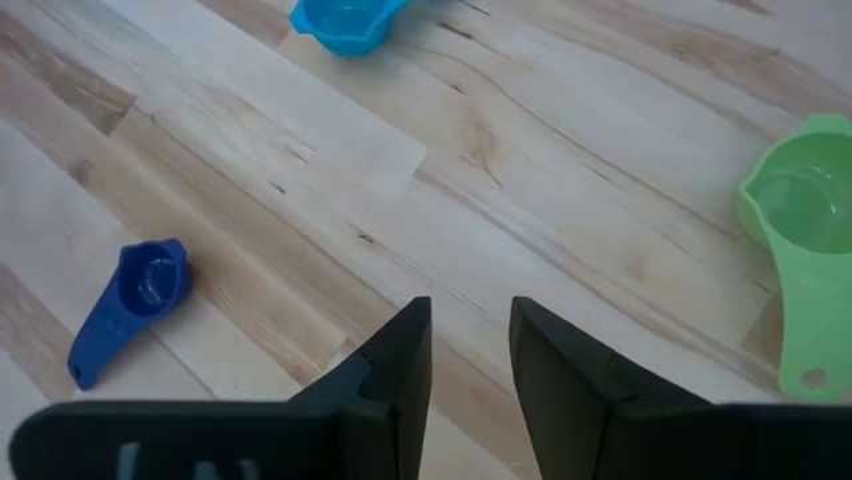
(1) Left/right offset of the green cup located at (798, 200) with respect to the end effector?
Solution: Right 18.9 centimeters
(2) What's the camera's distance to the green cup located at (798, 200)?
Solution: Approximately 23.5 centimeters
